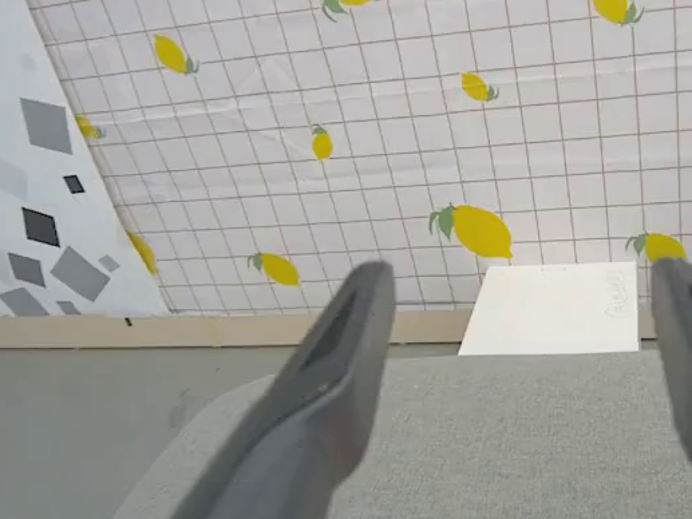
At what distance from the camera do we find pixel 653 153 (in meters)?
0.804

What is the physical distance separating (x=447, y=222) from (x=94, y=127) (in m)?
0.560

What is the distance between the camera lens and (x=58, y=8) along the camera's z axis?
100.6 centimetres

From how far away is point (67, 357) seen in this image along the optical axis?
4.559 feet

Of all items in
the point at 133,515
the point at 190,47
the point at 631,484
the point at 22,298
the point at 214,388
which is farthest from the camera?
the point at 22,298

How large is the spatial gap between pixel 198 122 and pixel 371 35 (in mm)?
307

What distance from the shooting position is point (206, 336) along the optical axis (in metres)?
1.266

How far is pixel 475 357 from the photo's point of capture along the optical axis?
456 mm

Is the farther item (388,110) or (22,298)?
(22,298)

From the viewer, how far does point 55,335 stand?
1403 mm

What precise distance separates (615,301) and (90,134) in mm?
830

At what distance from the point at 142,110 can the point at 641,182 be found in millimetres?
735

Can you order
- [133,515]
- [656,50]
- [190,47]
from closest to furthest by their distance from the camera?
[133,515] → [656,50] → [190,47]

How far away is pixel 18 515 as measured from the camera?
1.042 m

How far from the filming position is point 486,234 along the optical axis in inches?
37.70

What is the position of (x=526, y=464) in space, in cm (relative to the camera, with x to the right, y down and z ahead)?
(9.7, 11.2, 34.9)

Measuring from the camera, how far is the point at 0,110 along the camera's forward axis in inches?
44.72

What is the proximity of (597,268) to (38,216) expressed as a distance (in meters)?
0.934

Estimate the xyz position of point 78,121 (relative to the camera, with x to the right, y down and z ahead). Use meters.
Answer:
(-0.401, -0.214, 1.101)

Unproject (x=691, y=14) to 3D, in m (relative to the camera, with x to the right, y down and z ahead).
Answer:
(0.403, -0.294, 0.703)

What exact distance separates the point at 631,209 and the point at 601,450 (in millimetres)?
599

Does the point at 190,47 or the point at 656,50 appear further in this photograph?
the point at 190,47

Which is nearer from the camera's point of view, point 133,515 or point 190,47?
point 133,515
